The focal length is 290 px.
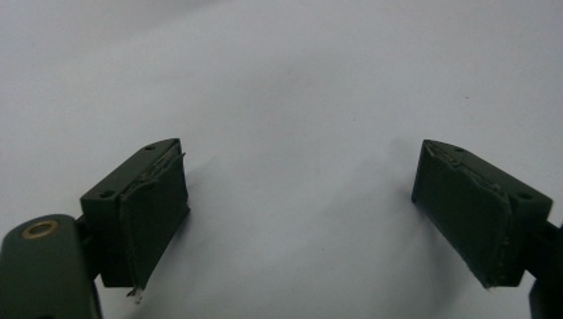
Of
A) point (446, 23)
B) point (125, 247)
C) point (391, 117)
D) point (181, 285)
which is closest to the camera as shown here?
point (125, 247)

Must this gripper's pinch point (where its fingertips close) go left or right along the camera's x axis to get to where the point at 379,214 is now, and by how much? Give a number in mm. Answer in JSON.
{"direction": "right", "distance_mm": 24}

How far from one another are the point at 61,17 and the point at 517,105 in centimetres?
21.3

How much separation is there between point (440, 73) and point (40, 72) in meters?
0.176

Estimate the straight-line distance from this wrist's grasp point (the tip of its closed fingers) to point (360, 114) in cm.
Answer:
3.4

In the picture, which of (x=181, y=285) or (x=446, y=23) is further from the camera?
(x=446, y=23)

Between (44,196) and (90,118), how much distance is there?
3.3 centimetres

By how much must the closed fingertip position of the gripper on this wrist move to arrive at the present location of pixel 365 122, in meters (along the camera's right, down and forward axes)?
(0.024, -0.021, 0.004)

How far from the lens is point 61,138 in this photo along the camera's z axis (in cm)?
10.9

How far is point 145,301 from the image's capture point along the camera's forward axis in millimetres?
86

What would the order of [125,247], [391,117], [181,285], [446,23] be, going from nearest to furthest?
[125,247]
[181,285]
[391,117]
[446,23]

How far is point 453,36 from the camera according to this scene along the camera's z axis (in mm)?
140

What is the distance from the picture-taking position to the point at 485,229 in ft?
0.213

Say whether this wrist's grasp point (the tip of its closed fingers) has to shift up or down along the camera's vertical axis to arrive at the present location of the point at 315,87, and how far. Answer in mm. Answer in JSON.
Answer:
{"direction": "up", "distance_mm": 38}

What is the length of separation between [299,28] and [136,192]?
0.111 meters

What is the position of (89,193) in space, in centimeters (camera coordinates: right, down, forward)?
(-4.1, 0.7, 6.1)

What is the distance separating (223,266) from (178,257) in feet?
0.049

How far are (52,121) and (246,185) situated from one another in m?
0.082

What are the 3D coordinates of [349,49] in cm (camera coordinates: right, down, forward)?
(3.3, -5.1, 13.4)

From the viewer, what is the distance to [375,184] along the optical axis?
4.13 inches

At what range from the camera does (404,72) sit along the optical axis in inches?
5.07

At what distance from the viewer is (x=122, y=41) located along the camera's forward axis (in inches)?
5.19

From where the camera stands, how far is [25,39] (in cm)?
13.1

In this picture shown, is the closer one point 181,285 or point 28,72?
point 181,285

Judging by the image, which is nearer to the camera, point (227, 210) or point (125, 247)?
point (125, 247)

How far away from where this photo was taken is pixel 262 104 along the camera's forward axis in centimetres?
11.9

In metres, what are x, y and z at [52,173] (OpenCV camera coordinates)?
(-0.082, 0.005, 0.103)
